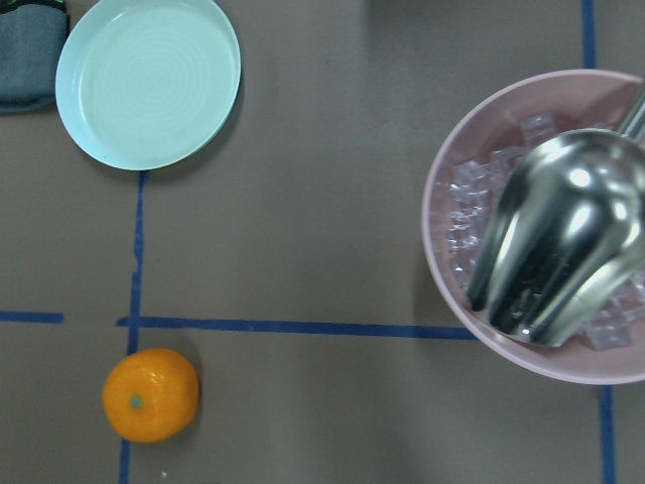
Q1. which is nearer, pixel (537, 307) or pixel (39, 23)
Tell me briefly.
A1. Of pixel (537, 307) and pixel (39, 23), the camera is closer to pixel (537, 307).

Q2. How far from the camera would you say pixel (445, 129) is? Tell me briefly.
A2. In this image, the depth of pixel (445, 129) is roughly 0.409 metres.

Q3. how far is it pixel (39, 23) to pixel (309, 56)
Tell me briefly.
A3. Going straight from pixel (39, 23) to pixel (309, 56) covers 0.273 metres.

Q4. Estimate how far from the lens pixel (533, 391) is. Tell me briefly.
A4. The camera sees pixel (533, 391) at a depth of 0.375 metres.

Q5. the depth at pixel (377, 212)? Tell me briefly.
A5. The camera sees pixel (377, 212) at a depth of 0.409 metres.

Q6. Quick one: depth of pixel (309, 56)? Tell me briefly.
A6. Measured from the camera, pixel (309, 56) is 0.435 metres away.

Q7. Distance from pixel (537, 307) to pixel (445, 129)? Tell me briefly.
A7. The real-world distance between pixel (445, 129) and pixel (537, 307) is approximately 0.174 metres.

